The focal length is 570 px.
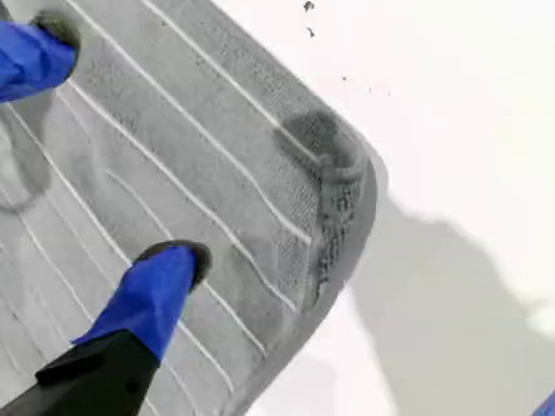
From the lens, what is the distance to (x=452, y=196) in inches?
6.55

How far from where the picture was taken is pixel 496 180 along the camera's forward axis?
0.161 metres

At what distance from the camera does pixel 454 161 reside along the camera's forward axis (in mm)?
164

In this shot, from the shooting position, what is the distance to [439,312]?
0.571 feet

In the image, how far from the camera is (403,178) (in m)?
0.171

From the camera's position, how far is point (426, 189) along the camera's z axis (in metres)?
0.169
